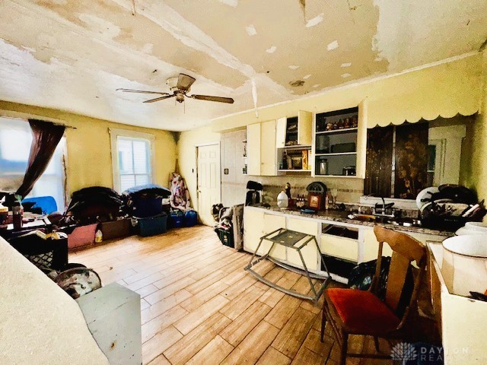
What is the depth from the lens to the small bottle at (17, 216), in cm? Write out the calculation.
Opposite edges: (17, 199), (17, 229)
Physical size across the view: about 35.4 cm
Size in the image = 229 - 199 = 30 px
Focal length: about 190 px
Depth = focal length * physical size / size in the image = 190 * 35.4 / 30 = 224.2 cm
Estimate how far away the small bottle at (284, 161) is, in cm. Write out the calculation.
Opposite edges: (284, 151), (284, 169)
Physical size across the view: about 33.9 cm
Size in the image = 169 - 151 = 18 px
Depth = focal length * physical size / size in the image = 190 * 33.9 / 18 = 357.8 cm
